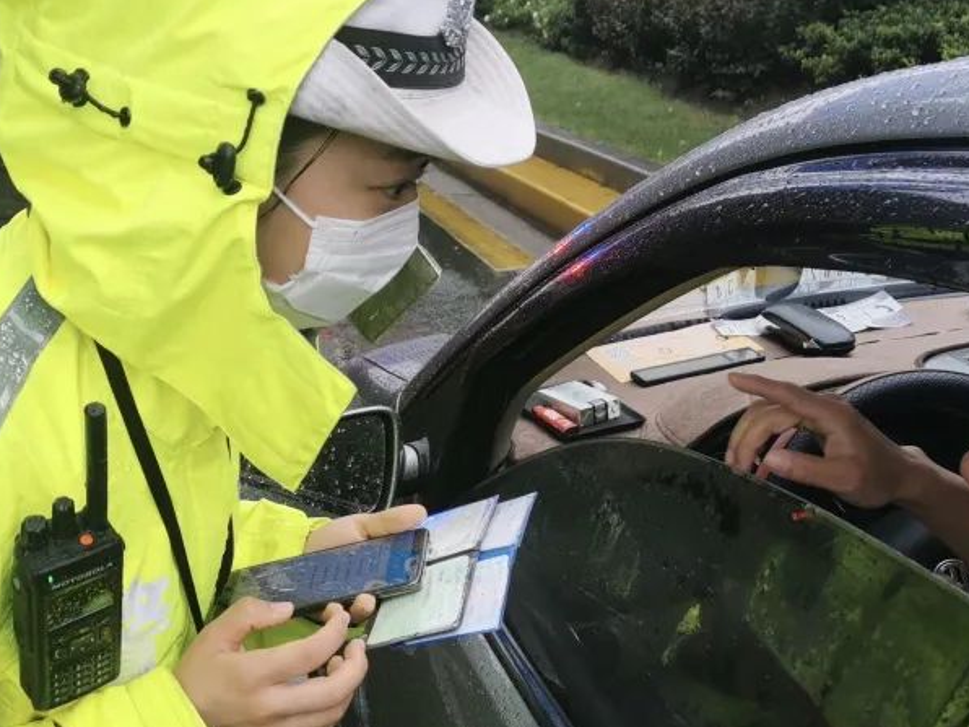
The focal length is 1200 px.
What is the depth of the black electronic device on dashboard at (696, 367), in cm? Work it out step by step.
Opposite edges: (631, 380), (763, 352)
Actual size ≈ 25.6 cm
Apparent size = sqrt((763 - 631)^2 + (380 - 352)^2) = 135 px
Depth = focal length * actual size / apparent size = 1200 * 25.6 / 135 = 227.6 cm
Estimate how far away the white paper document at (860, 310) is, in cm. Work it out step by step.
Opposite edges: (821, 311), (909, 320)
Actual size ≈ 18.8 cm
Apparent size = sqrt((909 - 821)^2 + (320 - 311)^2) = 88 px
Depth = focal length * actual size / apparent size = 1200 * 18.8 / 88 = 256.4 cm
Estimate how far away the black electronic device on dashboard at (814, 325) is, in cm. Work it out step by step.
Opposite edges: (760, 313), (855, 348)
Actual size ≈ 20.0 cm
Apparent size = sqrt((855 - 760)^2 + (348 - 313)^2) = 101 px
Depth = focal length * actual size / apparent size = 1200 * 20.0 / 101 = 237.6 cm
